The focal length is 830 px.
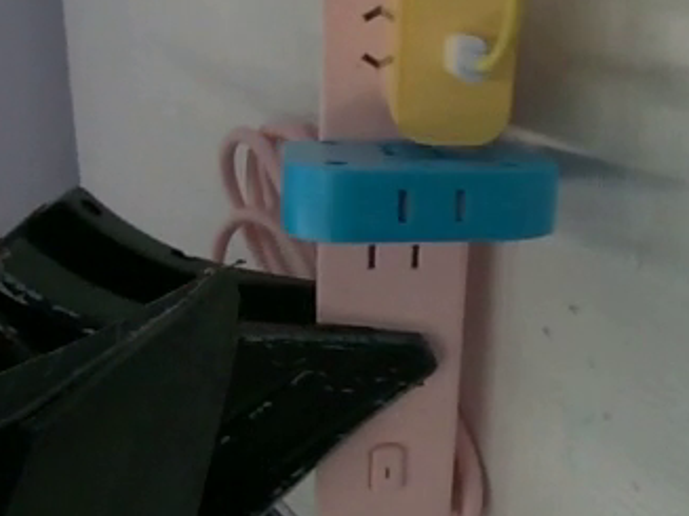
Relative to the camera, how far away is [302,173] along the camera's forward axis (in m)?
0.18

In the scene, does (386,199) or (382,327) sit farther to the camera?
(382,327)

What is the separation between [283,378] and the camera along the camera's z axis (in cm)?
24.0

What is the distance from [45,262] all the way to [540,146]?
5.42 inches

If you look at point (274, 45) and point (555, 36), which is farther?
point (274, 45)

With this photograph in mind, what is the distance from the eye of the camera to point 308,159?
0.624ft

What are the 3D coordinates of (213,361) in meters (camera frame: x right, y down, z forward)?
(-0.021, 0.017, 0.146)

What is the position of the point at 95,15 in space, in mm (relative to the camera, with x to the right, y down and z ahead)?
(-155, -153, 541)

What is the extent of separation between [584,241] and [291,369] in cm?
8.9

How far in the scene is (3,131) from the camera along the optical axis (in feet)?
2.13

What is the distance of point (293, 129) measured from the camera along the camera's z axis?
1.142 ft

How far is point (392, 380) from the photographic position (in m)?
0.24

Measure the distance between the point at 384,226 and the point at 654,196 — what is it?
0.235ft

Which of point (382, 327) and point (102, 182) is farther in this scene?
point (102, 182)

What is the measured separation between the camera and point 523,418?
263 mm

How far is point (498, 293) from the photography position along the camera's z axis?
0.26 metres

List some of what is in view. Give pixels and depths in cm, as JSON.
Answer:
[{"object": "strip", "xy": [392, 426], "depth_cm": 26.0}, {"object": "blue plug", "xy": [420, 199], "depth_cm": 18.0}]

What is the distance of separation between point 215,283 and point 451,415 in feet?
0.44
